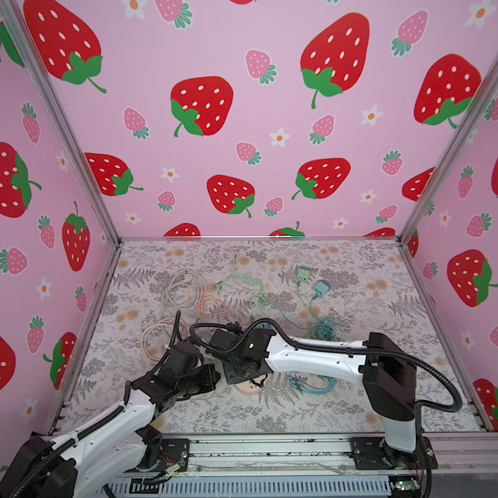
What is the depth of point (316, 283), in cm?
109.2
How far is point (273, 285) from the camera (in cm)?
109.4
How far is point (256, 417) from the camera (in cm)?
81.7
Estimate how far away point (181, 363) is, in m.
0.662
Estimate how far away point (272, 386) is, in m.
0.869
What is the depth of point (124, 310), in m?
1.032
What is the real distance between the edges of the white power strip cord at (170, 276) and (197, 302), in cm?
14.6
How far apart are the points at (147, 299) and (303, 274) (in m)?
0.564
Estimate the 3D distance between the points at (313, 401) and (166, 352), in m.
0.441
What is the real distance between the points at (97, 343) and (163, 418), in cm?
32.5
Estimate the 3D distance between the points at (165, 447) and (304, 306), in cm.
58.6
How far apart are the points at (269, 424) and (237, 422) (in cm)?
8.8
